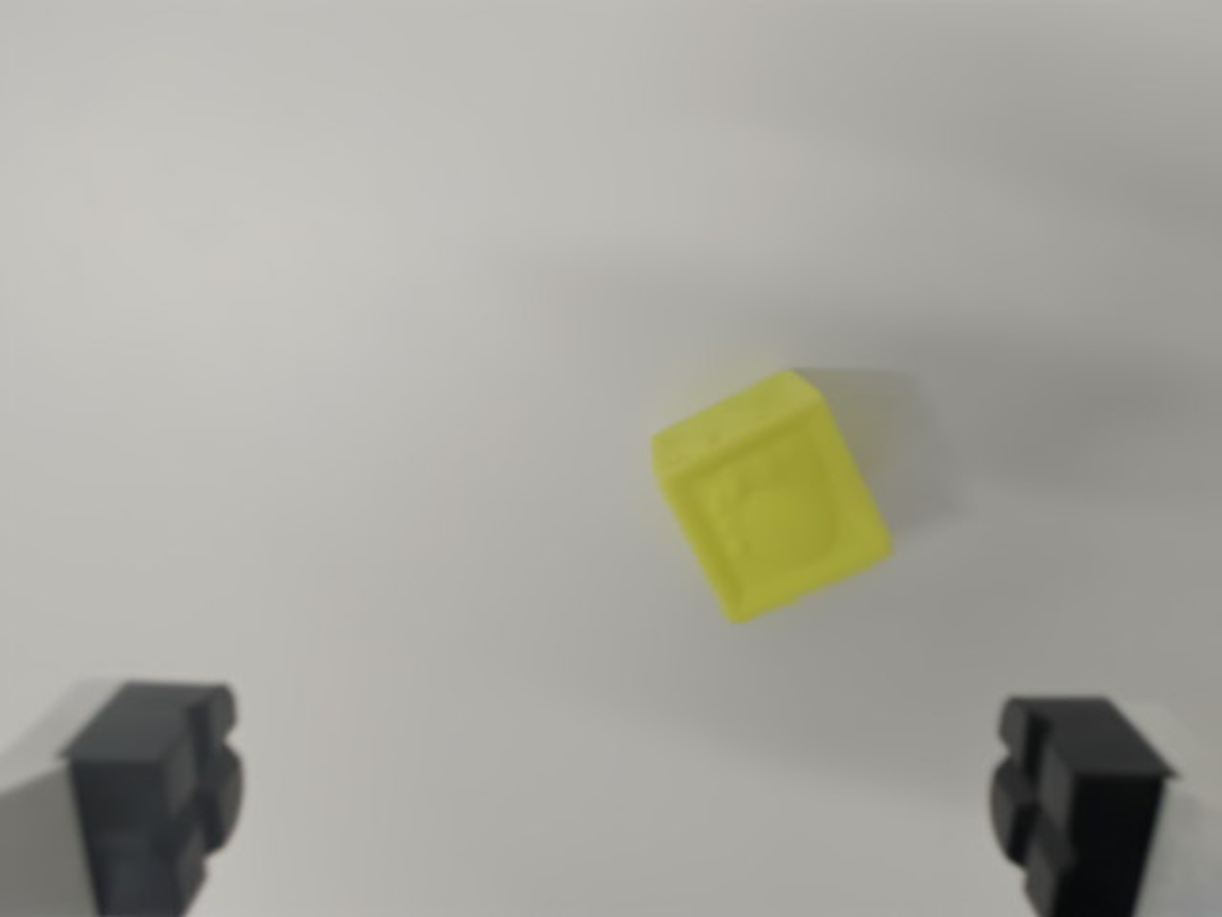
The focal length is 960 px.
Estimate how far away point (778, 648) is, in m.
0.349
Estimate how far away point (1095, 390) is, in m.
0.327
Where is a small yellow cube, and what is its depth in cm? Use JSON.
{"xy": [760, 482], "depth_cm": 28.7}
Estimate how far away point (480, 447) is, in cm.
33.2
